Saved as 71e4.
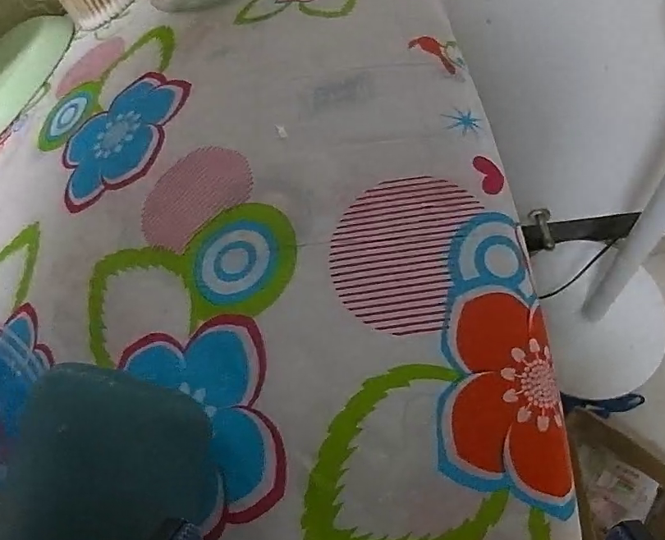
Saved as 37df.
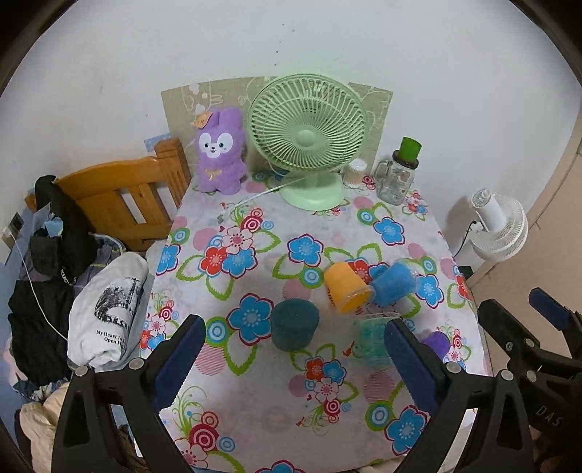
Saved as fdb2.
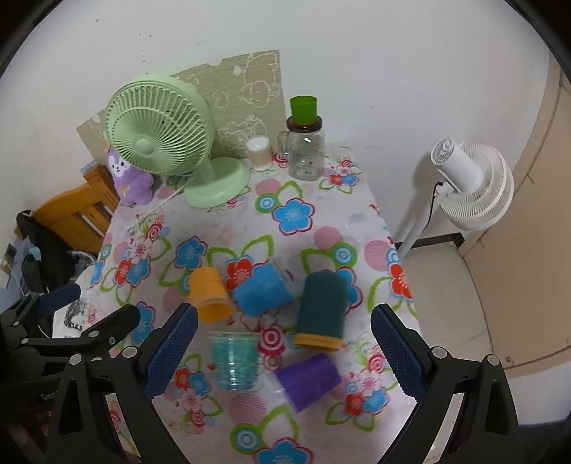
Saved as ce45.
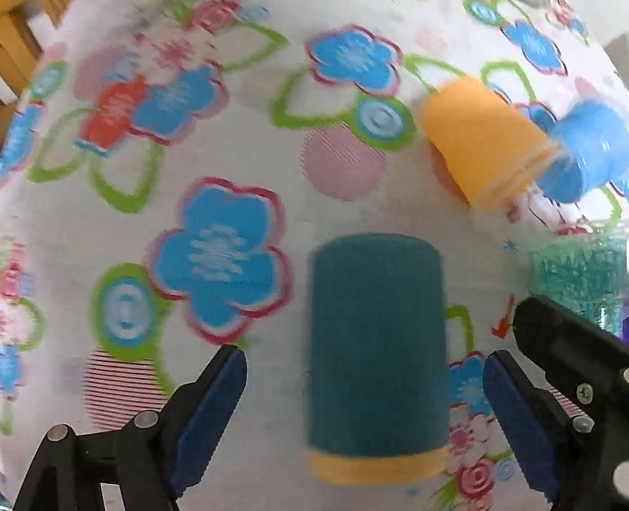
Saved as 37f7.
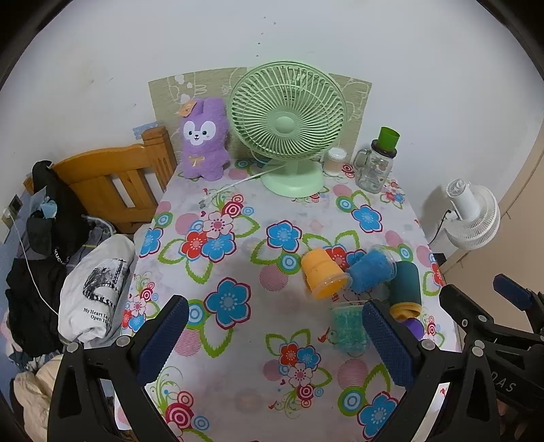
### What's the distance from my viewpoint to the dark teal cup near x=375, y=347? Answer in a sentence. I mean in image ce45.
The depth of the dark teal cup near x=375, y=347 is 13.2 centimetres.

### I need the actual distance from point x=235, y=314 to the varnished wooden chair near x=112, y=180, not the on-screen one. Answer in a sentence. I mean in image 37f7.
Measured point to point, point x=235, y=314 and the varnished wooden chair near x=112, y=180 are 71.2 centimetres apart.

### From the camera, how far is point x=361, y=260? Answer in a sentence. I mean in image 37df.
Measured from the camera, point x=361, y=260 is 46.3 centimetres away.

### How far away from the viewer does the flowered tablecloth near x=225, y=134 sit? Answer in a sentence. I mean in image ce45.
The flowered tablecloth near x=225, y=134 sits 21.5 centimetres from the camera.

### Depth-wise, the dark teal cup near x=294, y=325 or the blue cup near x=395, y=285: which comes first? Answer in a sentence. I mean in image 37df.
Of the dark teal cup near x=294, y=325 and the blue cup near x=395, y=285, the one in front from the camera's view is the dark teal cup.

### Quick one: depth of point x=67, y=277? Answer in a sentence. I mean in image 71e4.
In camera coordinates, point x=67, y=277 has a depth of 22.4 centimetres.

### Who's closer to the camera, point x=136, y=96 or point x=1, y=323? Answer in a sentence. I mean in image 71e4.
Of point x=136, y=96 and point x=1, y=323, the one in front from the camera's view is point x=1, y=323.

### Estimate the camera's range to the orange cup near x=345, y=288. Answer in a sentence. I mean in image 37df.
The depth of the orange cup near x=345, y=288 is 35.5 centimetres.

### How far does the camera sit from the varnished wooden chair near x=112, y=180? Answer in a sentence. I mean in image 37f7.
The camera depth at the varnished wooden chair near x=112, y=180 is 61.2 centimetres.

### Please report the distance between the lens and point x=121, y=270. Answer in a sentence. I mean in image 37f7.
Point x=121, y=270 is at a depth of 50.5 centimetres.

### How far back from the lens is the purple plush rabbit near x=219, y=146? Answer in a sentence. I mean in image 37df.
The purple plush rabbit near x=219, y=146 appears at a camera distance of 47.5 centimetres.

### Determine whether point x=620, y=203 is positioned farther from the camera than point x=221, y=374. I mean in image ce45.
Yes

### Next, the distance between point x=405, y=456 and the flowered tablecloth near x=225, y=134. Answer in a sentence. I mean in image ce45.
The real-world distance between point x=405, y=456 and the flowered tablecloth near x=225, y=134 is approximately 21.0 centimetres.

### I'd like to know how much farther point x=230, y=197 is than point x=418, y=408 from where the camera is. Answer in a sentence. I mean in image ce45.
The front-to-back separation from point x=418, y=408 back to point x=230, y=197 is 7.9 centimetres.

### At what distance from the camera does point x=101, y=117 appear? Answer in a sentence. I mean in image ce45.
Point x=101, y=117 appears at a camera distance of 21.6 centimetres.

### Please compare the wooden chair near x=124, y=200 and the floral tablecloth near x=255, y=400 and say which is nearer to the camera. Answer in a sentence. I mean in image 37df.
In the comparison between the wooden chair near x=124, y=200 and the floral tablecloth near x=255, y=400, the closer to the camera is the floral tablecloth.

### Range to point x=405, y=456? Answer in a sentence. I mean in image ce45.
The distance from the camera to point x=405, y=456 is 11.6 centimetres.

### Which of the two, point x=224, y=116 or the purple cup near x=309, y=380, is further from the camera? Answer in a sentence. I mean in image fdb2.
Of the pair point x=224, y=116 and the purple cup near x=309, y=380, the one farther out is point x=224, y=116.

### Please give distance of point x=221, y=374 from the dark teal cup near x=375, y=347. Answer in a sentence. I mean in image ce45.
Going straight from point x=221, y=374 to the dark teal cup near x=375, y=347 covers 6.3 centimetres.

